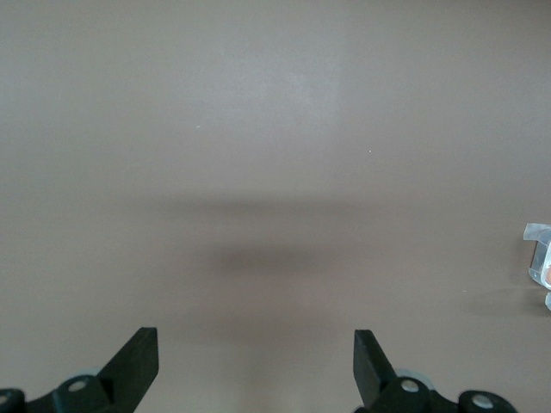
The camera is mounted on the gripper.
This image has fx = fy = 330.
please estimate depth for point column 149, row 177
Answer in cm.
53.8 centimetres, roughly.
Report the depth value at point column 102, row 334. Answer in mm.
Maybe 594 millimetres.
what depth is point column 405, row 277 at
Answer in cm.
Depth: 58.6 centimetres.
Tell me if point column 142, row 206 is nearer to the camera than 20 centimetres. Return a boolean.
False
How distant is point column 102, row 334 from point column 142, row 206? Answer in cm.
~25.0 centimetres
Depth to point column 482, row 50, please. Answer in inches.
20.1 inches, roughly.
